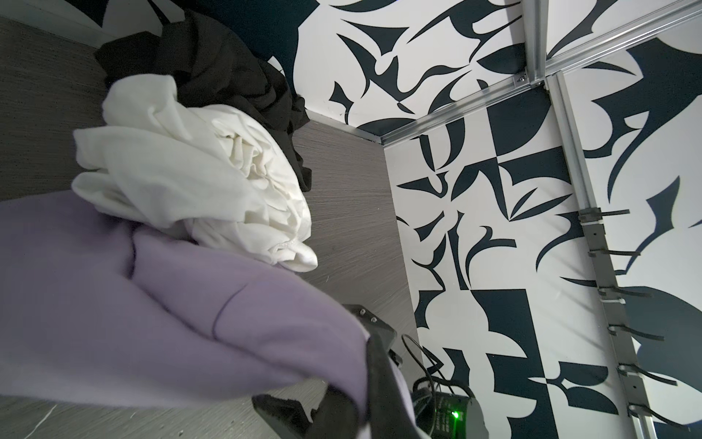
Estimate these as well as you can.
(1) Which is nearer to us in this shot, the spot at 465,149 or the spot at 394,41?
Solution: The spot at 394,41
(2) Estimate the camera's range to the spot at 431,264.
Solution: Around 777 mm
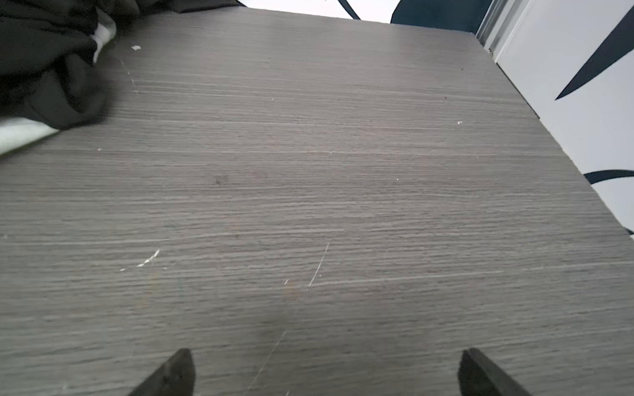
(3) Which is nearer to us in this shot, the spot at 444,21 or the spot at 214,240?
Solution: The spot at 214,240
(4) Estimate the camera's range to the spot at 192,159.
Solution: Around 201 mm
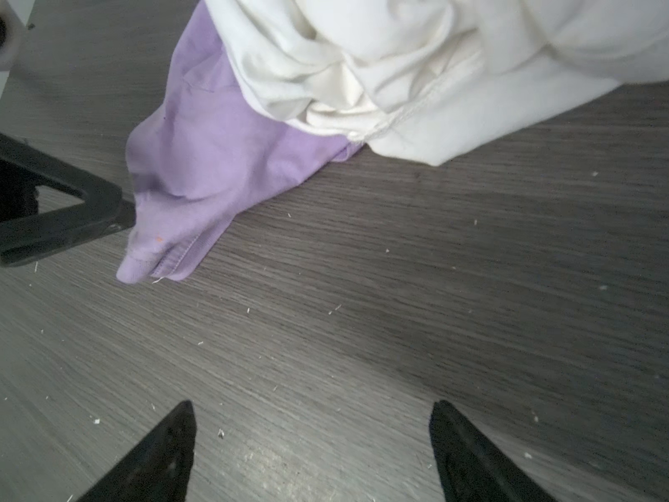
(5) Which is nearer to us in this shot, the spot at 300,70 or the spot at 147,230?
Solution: The spot at 300,70
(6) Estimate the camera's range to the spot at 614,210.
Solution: Around 125 mm
